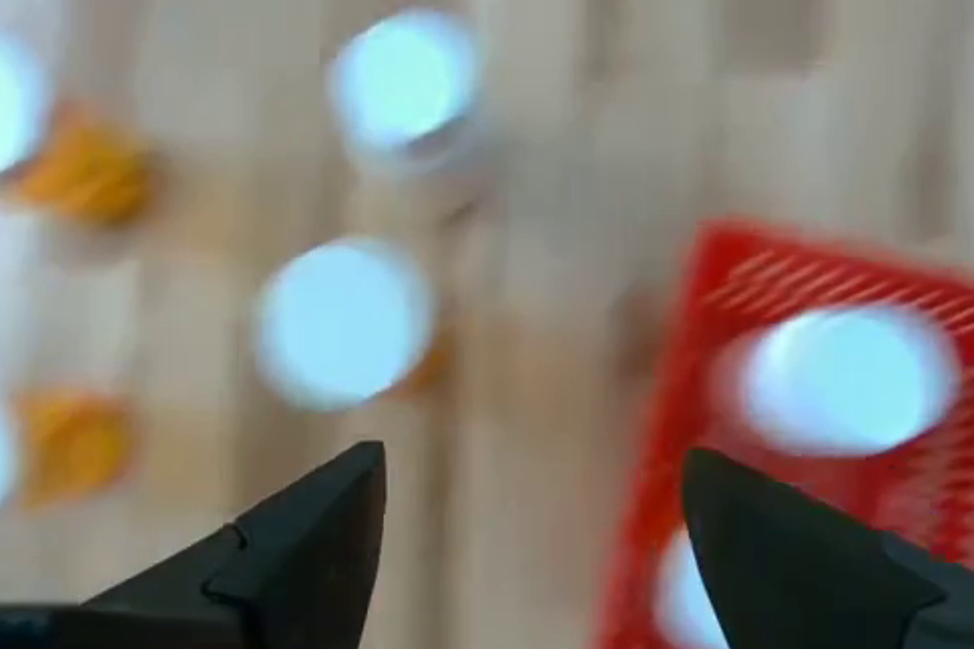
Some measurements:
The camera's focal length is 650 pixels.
(1) What is the full left/right, up/down, forward/back move of the jaws toward the basket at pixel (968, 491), in m?
Solution: 0.15 metres to the right, 0.06 metres down, 0.09 metres forward.
